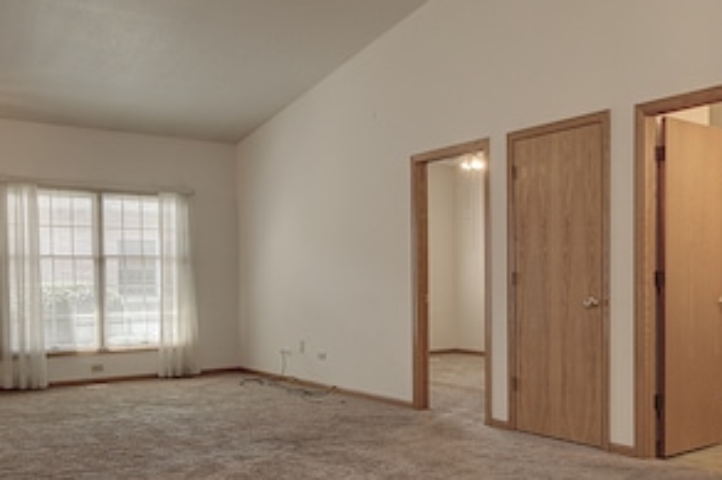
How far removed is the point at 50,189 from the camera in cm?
827

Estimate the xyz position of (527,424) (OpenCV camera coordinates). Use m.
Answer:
(1.20, 1.34, 5.32)

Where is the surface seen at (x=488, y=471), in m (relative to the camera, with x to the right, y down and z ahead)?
(0.74, 1.35, 4.25)

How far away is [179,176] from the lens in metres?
9.05

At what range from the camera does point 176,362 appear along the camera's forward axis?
8.66 m

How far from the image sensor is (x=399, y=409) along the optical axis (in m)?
6.34

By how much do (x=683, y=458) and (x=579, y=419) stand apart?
671 mm

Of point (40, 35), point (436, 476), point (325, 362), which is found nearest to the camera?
point (436, 476)

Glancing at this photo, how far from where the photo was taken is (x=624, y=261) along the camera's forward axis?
4.77 meters

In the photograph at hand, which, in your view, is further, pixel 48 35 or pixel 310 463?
pixel 48 35

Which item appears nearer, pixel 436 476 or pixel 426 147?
pixel 436 476

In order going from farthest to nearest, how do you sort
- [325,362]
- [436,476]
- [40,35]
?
1. [325,362]
2. [40,35]
3. [436,476]

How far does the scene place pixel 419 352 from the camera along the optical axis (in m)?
6.34

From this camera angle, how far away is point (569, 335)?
5.07 m

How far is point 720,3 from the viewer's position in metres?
4.36

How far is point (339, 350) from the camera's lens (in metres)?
7.34

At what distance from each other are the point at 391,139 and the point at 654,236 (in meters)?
2.66

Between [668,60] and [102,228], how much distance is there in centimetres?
625

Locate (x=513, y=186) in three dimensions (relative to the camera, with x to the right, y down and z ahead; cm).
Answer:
(111, -36, 556)

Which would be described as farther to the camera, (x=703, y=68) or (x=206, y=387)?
(x=206, y=387)

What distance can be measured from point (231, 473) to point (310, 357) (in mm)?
3620

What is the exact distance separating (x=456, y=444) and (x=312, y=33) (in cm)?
373

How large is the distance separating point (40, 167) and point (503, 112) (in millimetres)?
5146
